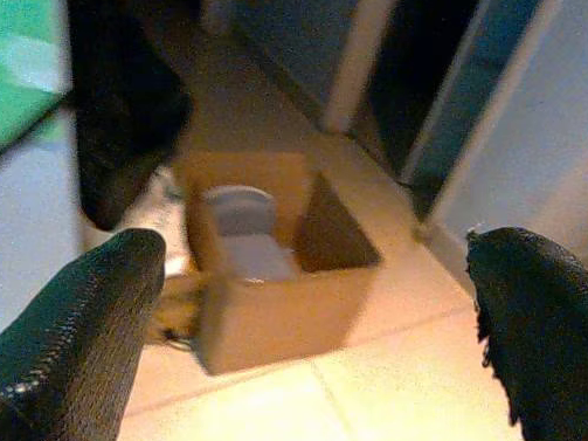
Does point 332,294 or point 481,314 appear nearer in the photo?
point 481,314

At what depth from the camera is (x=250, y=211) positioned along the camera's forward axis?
3.339ft

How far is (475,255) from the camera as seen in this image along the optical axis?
0.101 metres

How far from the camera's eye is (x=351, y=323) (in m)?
0.978

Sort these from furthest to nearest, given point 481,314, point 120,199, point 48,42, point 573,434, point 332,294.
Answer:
point 332,294 > point 120,199 > point 48,42 > point 481,314 > point 573,434

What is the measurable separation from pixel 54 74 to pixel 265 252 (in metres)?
0.653

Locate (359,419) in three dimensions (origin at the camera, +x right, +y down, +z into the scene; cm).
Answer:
(12.6, 38.4, 93.6)

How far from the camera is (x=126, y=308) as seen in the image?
0.076m

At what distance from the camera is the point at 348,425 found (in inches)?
36.24

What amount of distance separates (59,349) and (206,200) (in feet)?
3.020

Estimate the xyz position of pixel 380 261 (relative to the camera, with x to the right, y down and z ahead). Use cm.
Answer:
(16.2, 7.6, 89.7)

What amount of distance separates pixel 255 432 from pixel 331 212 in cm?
46.2

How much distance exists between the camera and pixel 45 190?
474 mm

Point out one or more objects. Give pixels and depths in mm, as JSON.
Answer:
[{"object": "cardboard box", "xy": [258, 264], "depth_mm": 979}]

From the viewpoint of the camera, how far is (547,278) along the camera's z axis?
0.254 feet

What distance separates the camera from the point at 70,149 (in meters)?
0.456

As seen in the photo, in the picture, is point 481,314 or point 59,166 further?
point 59,166
